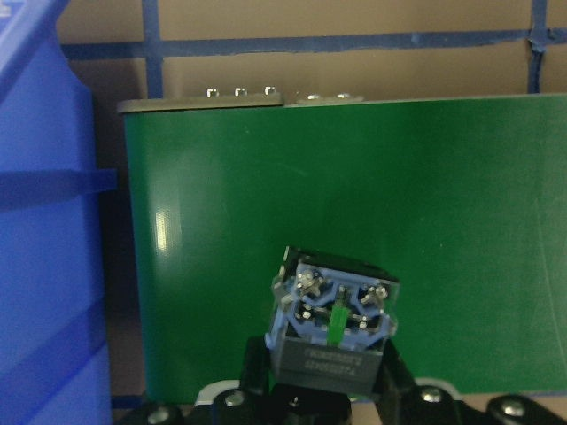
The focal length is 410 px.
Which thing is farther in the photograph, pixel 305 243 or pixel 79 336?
pixel 79 336

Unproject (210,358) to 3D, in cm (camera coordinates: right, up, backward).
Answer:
(-3.8, -7.3, -20.8)

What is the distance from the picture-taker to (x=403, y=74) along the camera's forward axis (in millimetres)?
262

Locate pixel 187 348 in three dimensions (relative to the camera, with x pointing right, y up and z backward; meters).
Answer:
(-0.050, -0.068, -0.208)

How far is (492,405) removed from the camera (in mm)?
103

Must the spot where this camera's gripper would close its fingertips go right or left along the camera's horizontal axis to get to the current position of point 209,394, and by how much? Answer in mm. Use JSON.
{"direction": "left", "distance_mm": 34}

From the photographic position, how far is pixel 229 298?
20.5 cm

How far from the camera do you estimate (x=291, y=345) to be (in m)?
0.133

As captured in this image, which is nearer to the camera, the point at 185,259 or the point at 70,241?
the point at 185,259

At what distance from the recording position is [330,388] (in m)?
0.132

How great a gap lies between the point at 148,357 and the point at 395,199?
147mm

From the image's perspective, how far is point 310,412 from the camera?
4.17 inches

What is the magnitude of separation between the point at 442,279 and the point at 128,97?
21.5 cm

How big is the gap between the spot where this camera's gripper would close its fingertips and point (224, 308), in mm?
63

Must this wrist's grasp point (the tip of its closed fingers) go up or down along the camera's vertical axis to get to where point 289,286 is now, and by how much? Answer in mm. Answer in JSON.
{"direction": "up", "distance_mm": 33}

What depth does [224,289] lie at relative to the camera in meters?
0.204

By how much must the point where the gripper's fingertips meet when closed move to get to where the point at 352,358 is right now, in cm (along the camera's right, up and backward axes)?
(0.9, 1.1, 2.9)

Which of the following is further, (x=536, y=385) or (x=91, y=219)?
(x=91, y=219)

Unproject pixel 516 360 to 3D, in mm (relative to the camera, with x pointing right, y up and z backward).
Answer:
(118, -75, -210)

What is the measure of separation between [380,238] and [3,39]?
18.8cm

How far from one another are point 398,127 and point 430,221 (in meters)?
0.049

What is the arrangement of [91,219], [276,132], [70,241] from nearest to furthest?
[276,132]
[70,241]
[91,219]

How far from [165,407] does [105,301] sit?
19.3cm

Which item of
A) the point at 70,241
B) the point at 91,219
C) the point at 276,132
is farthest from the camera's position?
the point at 91,219

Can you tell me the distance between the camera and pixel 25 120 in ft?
0.587

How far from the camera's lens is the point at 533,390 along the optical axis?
0.213 metres

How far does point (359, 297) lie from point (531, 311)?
0.408ft
